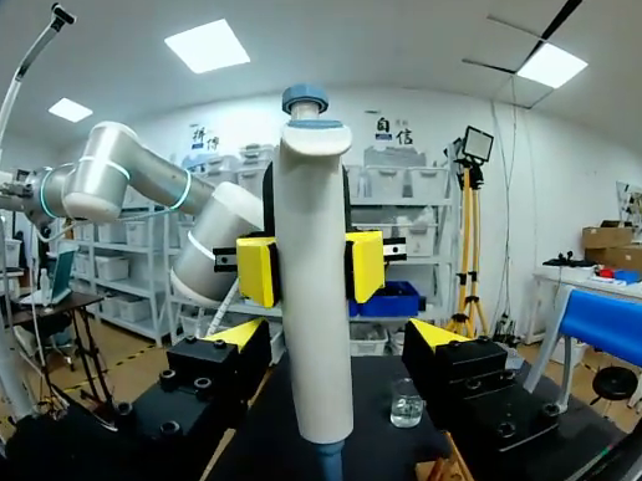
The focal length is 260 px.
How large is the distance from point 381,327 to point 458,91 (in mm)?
2468

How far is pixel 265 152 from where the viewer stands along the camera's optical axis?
189.8 cm

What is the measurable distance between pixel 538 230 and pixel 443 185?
151.5cm

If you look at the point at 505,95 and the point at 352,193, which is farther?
the point at 505,95

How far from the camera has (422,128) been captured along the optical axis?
7.404 ft

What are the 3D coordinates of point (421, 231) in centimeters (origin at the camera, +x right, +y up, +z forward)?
(67.8, 5.6, 169.2)

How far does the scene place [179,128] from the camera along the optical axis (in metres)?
2.60

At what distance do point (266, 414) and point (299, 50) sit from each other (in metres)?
2.37

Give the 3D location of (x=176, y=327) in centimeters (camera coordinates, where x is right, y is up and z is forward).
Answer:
(-139.2, -83.9, 213.9)

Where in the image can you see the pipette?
(312, 297)

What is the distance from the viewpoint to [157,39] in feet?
4.41

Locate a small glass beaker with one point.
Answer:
(406,404)

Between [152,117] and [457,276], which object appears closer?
[457,276]

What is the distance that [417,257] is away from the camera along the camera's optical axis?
5.703 feet

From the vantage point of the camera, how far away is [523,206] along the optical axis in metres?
2.13

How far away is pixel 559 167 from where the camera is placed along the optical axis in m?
2.04

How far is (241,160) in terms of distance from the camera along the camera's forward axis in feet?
6.43

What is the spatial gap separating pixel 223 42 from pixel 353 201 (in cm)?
167.9

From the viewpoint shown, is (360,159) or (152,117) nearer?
(360,159)
